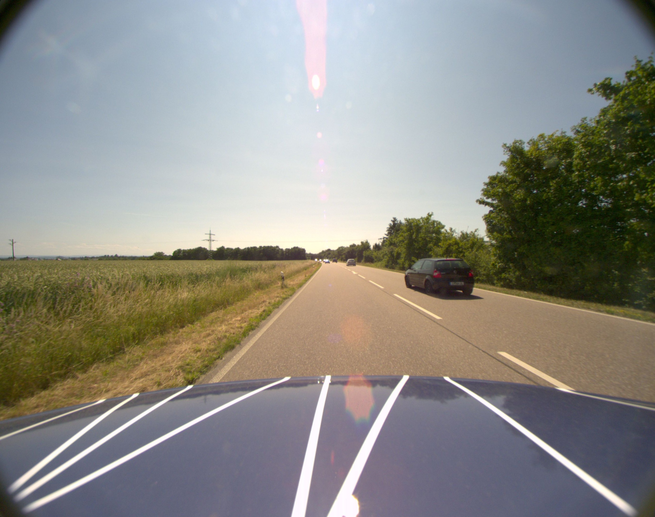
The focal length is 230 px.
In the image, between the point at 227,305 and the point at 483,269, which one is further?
the point at 227,305

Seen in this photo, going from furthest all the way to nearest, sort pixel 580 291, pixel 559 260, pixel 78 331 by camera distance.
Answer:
pixel 559 260 → pixel 580 291 → pixel 78 331

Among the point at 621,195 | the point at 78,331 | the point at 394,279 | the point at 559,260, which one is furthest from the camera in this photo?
the point at 394,279

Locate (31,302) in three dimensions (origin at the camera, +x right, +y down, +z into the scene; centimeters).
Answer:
(-586, 82, 453)

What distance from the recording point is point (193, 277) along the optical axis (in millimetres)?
10583

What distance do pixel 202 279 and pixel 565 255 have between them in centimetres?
1493

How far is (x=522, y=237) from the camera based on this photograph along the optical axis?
10.3 metres

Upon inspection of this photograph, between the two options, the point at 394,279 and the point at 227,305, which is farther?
the point at 394,279

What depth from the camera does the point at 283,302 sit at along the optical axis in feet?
29.1

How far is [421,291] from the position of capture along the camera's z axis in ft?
34.6

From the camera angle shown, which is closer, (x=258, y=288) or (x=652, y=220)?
(x=652, y=220)

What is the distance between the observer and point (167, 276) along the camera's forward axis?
30.1 feet

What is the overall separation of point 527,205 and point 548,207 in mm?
701

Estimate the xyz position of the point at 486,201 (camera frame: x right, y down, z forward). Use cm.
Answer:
(874, -328, 1272)

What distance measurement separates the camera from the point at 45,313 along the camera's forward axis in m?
4.93

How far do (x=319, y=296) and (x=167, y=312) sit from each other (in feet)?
18.7

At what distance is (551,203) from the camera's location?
878 centimetres

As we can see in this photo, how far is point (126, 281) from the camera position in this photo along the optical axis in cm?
717

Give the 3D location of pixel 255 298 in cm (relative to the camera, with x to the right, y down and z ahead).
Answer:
(-344, 176, 1075)

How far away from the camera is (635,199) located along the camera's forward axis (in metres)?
6.09

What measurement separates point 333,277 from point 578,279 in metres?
14.7

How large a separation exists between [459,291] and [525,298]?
367 cm

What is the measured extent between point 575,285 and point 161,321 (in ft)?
42.7
